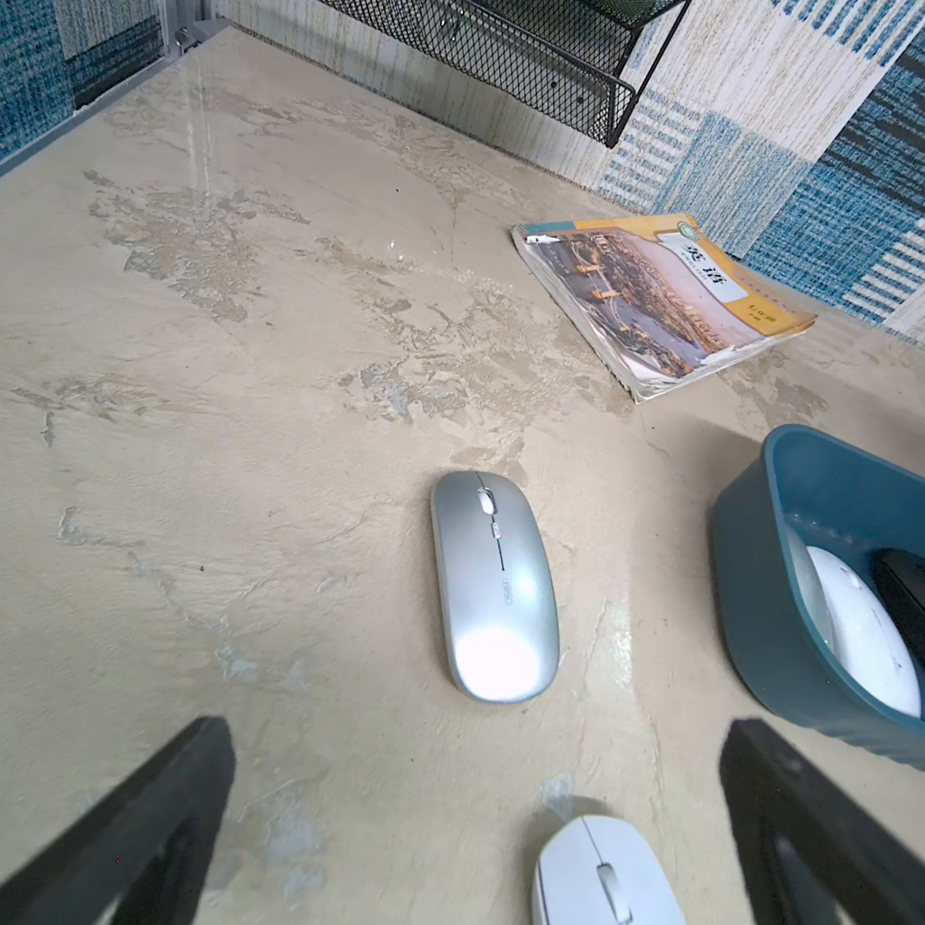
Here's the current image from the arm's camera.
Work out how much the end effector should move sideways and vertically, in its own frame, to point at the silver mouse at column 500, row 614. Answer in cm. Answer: right by 0.7 cm, down by 7.8 cm
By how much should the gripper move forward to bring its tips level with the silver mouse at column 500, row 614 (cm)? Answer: 11.2 cm
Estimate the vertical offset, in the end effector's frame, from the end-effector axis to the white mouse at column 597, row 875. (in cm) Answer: down by 12.8 cm
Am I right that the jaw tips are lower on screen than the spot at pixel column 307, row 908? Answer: no
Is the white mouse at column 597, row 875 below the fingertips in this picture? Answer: yes
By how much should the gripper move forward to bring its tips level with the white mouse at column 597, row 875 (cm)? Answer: 4.1 cm
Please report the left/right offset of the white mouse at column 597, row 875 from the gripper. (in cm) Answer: right by 4.1 cm
